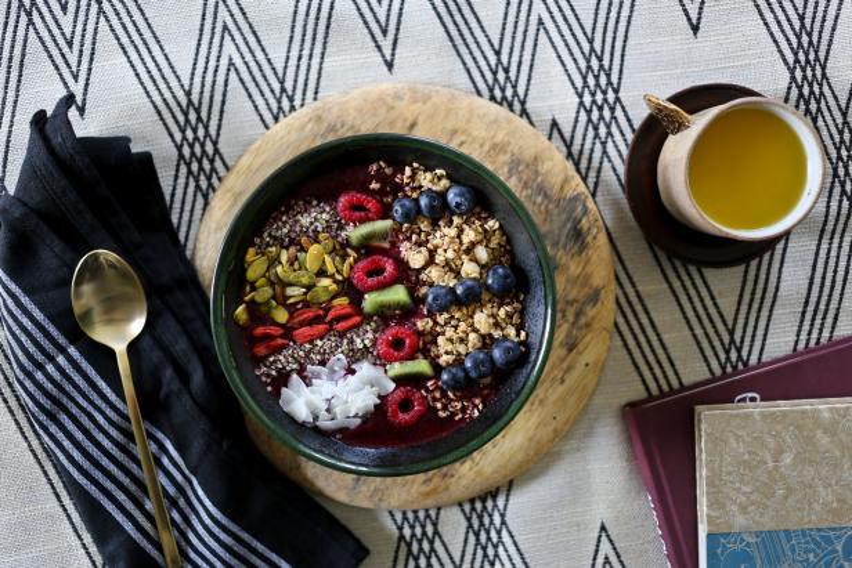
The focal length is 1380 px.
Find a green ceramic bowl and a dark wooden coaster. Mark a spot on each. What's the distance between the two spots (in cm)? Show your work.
Green ceramic bowl: at (529, 284), depth ≈ 69.9 cm
Dark wooden coaster: at (650, 191), depth ≈ 71.2 cm
Difference in the image plane ≈ 8.0 cm
Depth difference = 71.2 - 69.9 = 1.3 cm
Straight-line distance = √(difference in the image plane² + depth difference²) = √(8.0² + 1.3²) = 8.1 cm
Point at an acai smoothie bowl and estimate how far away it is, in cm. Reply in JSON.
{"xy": [383, 306], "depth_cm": 69.2}
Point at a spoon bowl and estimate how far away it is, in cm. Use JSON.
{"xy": [108, 299], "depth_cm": 69.6}
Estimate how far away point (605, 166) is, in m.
0.73
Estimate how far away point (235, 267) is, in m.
0.69
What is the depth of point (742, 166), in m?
0.69
